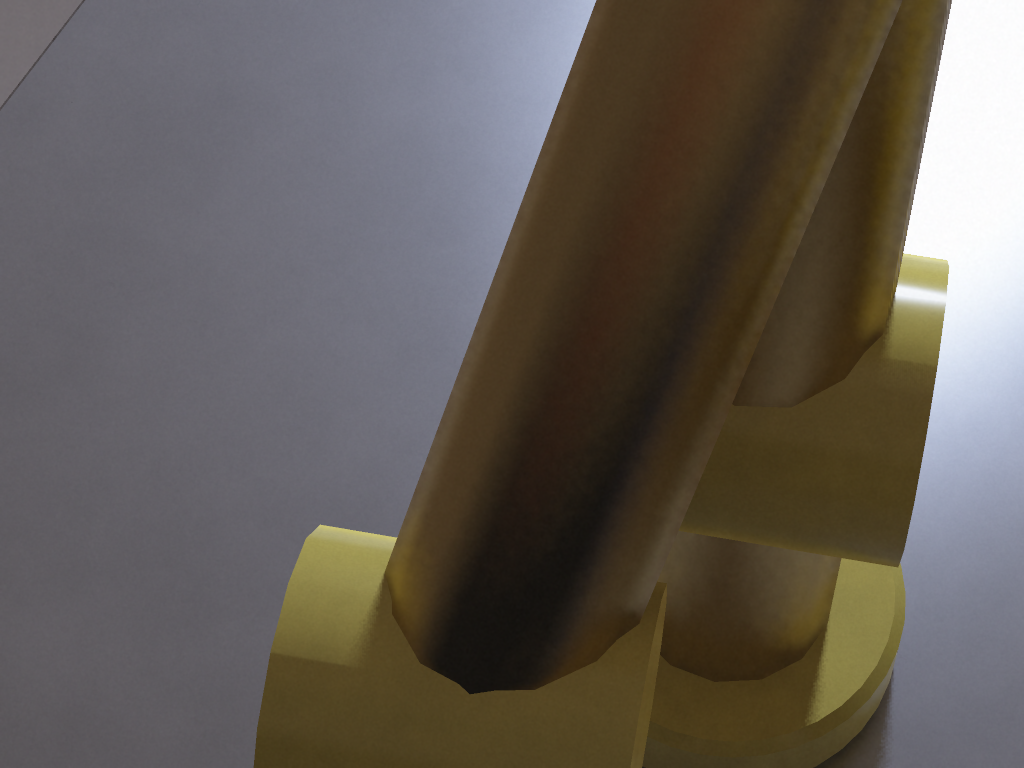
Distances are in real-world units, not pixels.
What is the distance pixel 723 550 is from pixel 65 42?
1.324ft

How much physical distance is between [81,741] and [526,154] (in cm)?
28.9

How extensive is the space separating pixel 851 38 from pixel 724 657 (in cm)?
30.8

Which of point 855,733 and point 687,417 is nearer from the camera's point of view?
point 687,417

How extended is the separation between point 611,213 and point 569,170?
0.055ft

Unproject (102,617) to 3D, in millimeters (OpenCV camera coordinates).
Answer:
(-145, 83, 991)

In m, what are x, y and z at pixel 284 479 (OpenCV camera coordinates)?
(-0.083, 0.035, 1.018)

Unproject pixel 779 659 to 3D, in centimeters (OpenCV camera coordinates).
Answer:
(8.9, 9.2, 93.1)

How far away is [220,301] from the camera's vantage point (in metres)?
1.056

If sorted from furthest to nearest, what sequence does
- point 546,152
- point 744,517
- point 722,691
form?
point 722,691 → point 744,517 → point 546,152

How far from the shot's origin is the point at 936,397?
1.032m

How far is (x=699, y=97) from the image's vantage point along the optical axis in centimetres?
66.7

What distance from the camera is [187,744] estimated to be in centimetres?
96.6

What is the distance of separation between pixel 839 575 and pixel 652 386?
275 millimetres

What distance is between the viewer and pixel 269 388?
1.037m

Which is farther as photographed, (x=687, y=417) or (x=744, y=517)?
(x=744, y=517)

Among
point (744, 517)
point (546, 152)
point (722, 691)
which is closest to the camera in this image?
point (546, 152)

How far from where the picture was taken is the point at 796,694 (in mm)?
936

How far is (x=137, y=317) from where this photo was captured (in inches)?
41.44

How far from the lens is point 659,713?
93.3cm

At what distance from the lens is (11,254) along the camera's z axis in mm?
1067

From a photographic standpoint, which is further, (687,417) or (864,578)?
(864,578)

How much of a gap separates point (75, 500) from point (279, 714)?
287 millimetres
